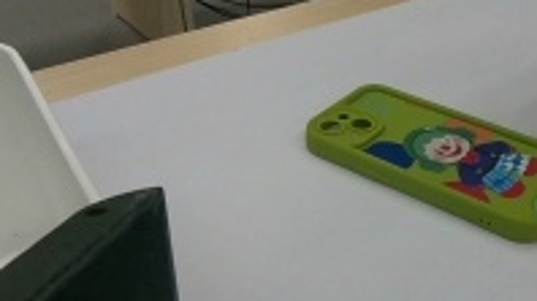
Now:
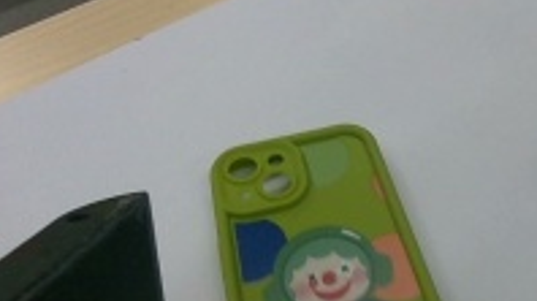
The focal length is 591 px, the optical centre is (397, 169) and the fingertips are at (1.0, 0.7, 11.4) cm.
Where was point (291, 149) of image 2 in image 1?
[348, 108]
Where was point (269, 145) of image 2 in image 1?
[332, 110]
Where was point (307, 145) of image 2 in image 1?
[353, 103]
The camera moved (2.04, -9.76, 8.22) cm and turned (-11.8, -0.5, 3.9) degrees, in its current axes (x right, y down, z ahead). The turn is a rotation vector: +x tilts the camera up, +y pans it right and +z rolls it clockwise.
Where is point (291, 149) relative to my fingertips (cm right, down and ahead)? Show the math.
Match in image 1: (348, 108)
Lens distortion: small
Without the rotation = (348, 108) rotated by (11.8, 0.5, -3.9) degrees = (343, -16)
Shift in y = -16 − 149 = -165 px
Pixels from centre = -16 − 169 = -185 px
Depth = (focal length × move down − pixels from centre × move ahead) ÷ shift = (591 × (-9.76) − (-185) × 8.22) ÷ (-165) = (-5768.16 − (-1520.7)) ÷ (-165) = -4247.46 ÷ (-165) = 25.7 cm
Right of the camera = (x − centre x) × depth ÷ focal length = (291 − 397) × 25.7 ÷ 591 = -4.6 cm
Down from the camera = (y − centre y) × depth ÷ focal length = (149 − 169) × 25.7 ÷ 591 = -0.9 cm
From the fingertips = (right, down, depth) − fingertips = (-4.6, -0.9, 25.7) − (1.0, 0.7, 11.4) = (-5.6, -1.6, 14.3) cm
Between the fingers? no
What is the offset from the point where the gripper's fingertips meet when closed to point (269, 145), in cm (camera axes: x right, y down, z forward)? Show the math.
Match in image 1: (332, 110)
Lens distortion: small
Without the rotation = (332, 110) rotated by (11.8, 0.5, -3.9) degrees = (326, -12)
Shift in y = -12 − 145 = -157 px
Pixels from centre = -12 − 169 = -181 px
Depth = (focal length × move down − pixels from centre × move ahead) ÷ shift = (591 × (-9.76) − (-181) × 8.22) ÷ (-157) = (-5768.16 − (-1487.82)) ÷ (-157) = -4280.34 ÷ (-157) = 27.3 cm
Right of the camera = (x − centre x) × depth ÷ focal length = (269 − 397) × 27.3 ÷ 591 = -5.9 cm
Down from the camera = (y − centre y) × depth ÷ focal length = (145 − 169) × 27.3 ÷ 591 = -1.1 cm
From the fingertips = (right, down, depth) − fingertips = (-5.9, -1.1, 27.3) − (1.0, 0.7, 11.4) = (-6.9, -1.8, 15.9) cm
Between the fingers? no
